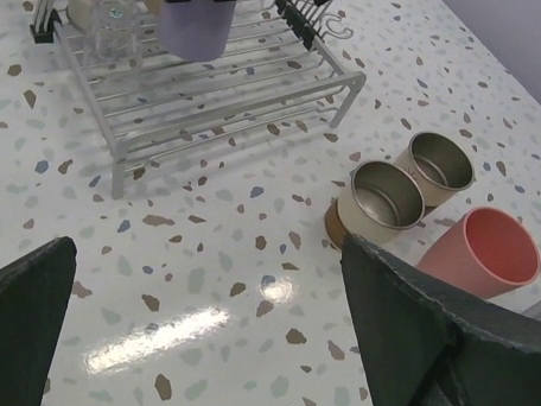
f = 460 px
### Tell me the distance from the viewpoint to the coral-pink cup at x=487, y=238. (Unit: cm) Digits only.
45.7

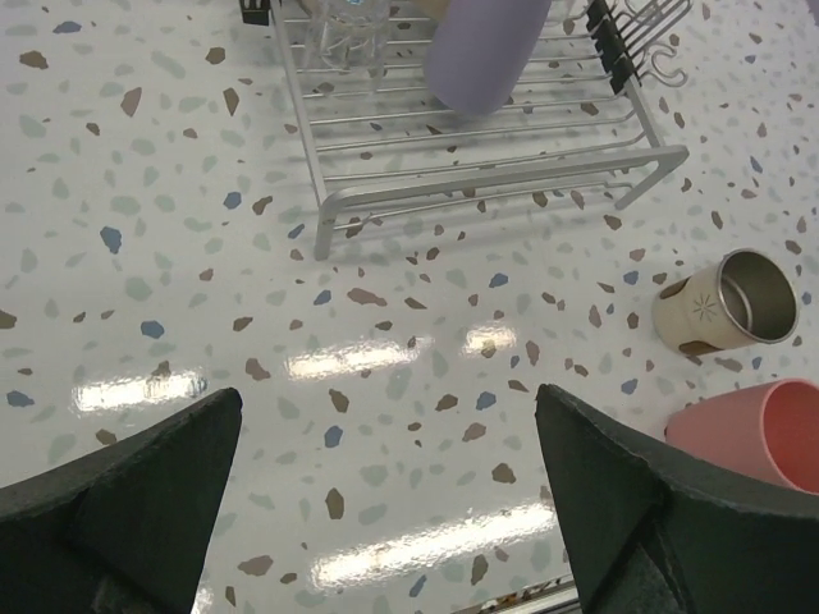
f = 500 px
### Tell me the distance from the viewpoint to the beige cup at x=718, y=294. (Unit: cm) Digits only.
37.6

